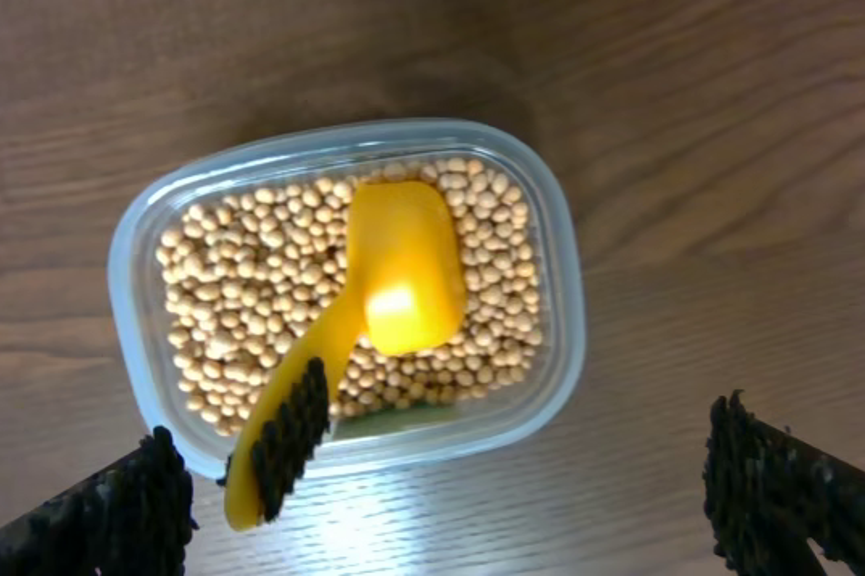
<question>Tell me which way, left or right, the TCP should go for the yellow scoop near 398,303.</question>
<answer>Left</answer>
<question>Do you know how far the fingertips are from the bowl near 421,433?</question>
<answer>~9.4 centimetres</answer>
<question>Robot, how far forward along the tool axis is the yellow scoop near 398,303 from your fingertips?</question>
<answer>~8.2 centimetres</answer>
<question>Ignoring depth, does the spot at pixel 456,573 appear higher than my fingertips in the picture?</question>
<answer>No</answer>
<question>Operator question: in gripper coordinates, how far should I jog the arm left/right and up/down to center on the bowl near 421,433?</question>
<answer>Left by 0.4 centimetres, down by 5.5 centimetres</answer>
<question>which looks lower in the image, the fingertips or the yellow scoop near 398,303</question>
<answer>The fingertips</answer>
